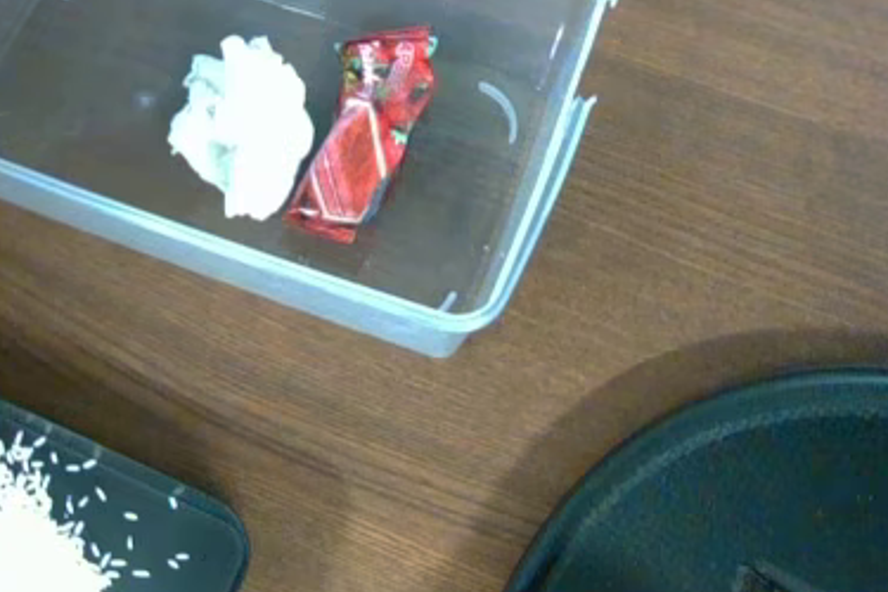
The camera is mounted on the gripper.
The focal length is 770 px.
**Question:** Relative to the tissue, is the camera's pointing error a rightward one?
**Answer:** yes

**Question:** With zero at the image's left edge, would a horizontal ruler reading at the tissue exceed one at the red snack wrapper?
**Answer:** no

